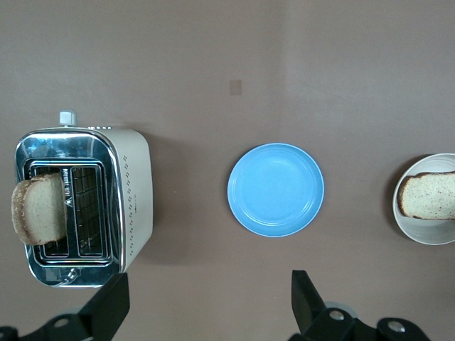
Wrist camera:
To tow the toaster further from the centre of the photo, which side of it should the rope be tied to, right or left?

Left

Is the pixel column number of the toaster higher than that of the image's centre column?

No

